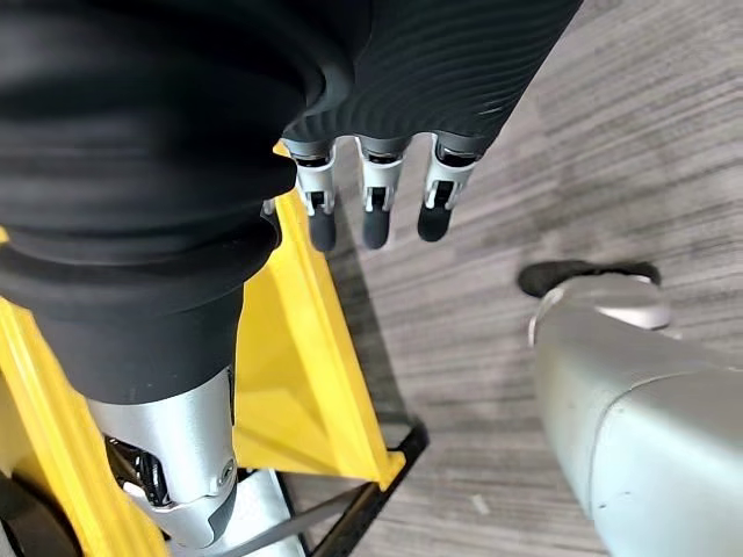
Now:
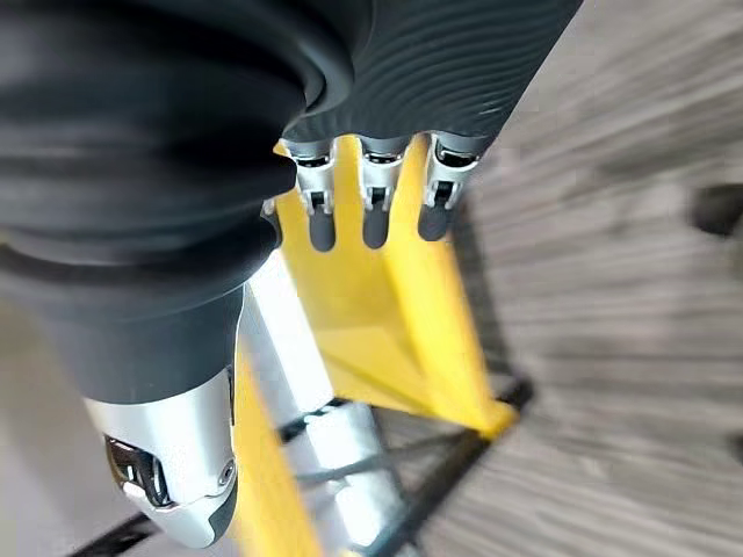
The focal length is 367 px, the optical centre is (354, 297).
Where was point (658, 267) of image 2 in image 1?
[503, 324]
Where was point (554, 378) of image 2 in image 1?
[442, 425]
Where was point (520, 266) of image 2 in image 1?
[405, 326]
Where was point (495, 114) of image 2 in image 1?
on the gripper
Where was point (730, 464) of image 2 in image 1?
hidden
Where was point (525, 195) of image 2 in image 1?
[402, 267]
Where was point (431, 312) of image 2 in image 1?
[328, 371]
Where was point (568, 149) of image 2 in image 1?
hidden
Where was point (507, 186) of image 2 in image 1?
[388, 260]
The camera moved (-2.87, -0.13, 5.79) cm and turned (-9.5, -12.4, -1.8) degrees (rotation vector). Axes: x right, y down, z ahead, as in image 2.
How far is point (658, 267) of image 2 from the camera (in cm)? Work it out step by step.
Match in image 1: (503, 324)
Lens distortion: small
Without the rotation = (503, 324) rotated by (9.5, 12.4, 1.8) degrees = (606, 269)
Parallax in x = 606 - 658 = -52 px
Pixels from centre = 606 - 354 = 252 px
Depth = (focal length * move right - pixels from centre * move ahead) / parallax = (367 * (-2.87) - 252 * 5.79) / (-52) = (-1053.29 - 1459.08) / (-52) = -2512.37 / (-52) = 48.3 cm
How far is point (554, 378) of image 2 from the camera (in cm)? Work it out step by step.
Match in image 1: (442, 425)
Lens distortion: small
Without the rotation = (442, 425) rotated by (9.5, 12.4, 1.8) degrees = (523, 371)
Parallax in x = 523 - 554 = -31 px
Pixels from centre = 523 - 354 = 169 px
Depth = (focal length * move right - pixels from centre * move ahead) / parallax = (367 * (-2.87) - 169 * 5.79) / (-31) = (-1053.29 - 978.51) / (-31) = -2031.8 / (-31) = 65.5 cm
